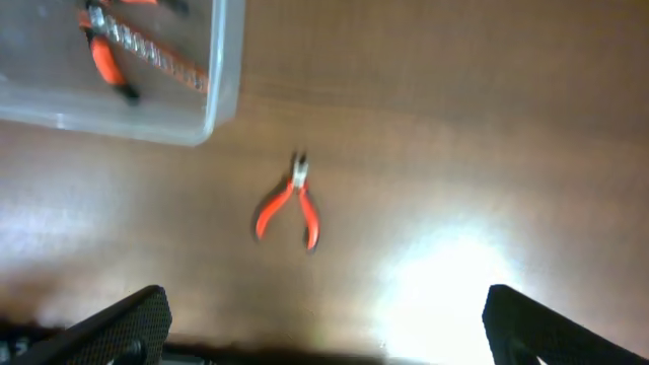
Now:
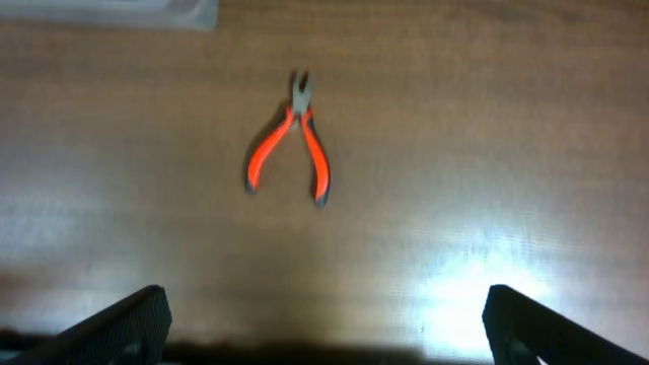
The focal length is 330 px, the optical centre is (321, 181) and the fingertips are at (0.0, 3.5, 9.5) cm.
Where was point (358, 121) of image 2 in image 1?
[344, 190]
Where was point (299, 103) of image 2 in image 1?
[298, 180]
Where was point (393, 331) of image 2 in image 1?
[363, 343]
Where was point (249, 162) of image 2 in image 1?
[257, 219]
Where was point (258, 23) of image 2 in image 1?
[267, 116]
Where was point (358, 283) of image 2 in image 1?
[336, 308]
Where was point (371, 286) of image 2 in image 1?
[346, 311]
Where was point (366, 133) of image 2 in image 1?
[349, 201]
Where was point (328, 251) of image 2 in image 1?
[314, 285]
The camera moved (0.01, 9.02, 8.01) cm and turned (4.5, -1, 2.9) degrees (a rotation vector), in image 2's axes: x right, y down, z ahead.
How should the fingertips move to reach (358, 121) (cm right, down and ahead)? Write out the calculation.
In image 1: (344, 190)
Lens distortion: small
With the camera's turn undone = (344, 190) rotated by (-4.5, 1, -2.9) degrees = (351, 215)
Parallax in y = 215 − 121 = 94 px
Pixels from centre = 215 − 181 = 34 px
Depth = (focal length × move down − pixels from centre × move ahead) / parallax = (330 × 9.02 − 34 × 8.01) / 94 = (2976.6 − 272.34) / 94 = 2704.26 / 94 = 28.8 cm
Right of the camera = (x − centre x) × depth / focal length = (358 − 321) × 28.8 / 330 = 3.2 cm
Down from the camera = (y − centre y) × depth / focal length = (121 − 181) × 28.8 / 330 = -5.2 cm
Offset = (right, down, depth) − fingertips = (3.2, -5.2, 28.8) − (0.0, 3.5, 9.5) = (3.2, -8.7, 19.3) cm
Would closing now pinch that exact spot? no
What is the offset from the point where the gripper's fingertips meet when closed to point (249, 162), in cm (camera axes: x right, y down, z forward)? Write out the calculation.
In image 1: (257, 219)
Lens distortion: small
With the camera's turn undone = (257, 219) rotated by (-4.5, 1, -2.9) degrees = (265, 248)
Parallax in y = 248 − 162 = 86 px
Pixels from centre = 248 − 181 = 67 px
Depth = (focal length × move down − pixels from centre × move ahead) / parallax = (330 × 9.02 − 67 × 8.01) / 86 = (2976.6 − 536.67) / 86 = 2439.93 / 86 = 28.4 cm
Right of the camera = (x − centre x) × depth / focal length = (249 − 321) × 28.4 / 330 = -6.2 cm
Down from the camera = (y − centre y) × depth / focal length = (162 − 181) × 28.4 / 330 = -1.6 cm
Offset = (right, down, depth) − fingertips = (-6.2, -1.6, 28.4) − (0.0, 3.5, 9.5) = (-6.2, -5.1, 18.9) cm
Would closing now pinch that exact spot? no
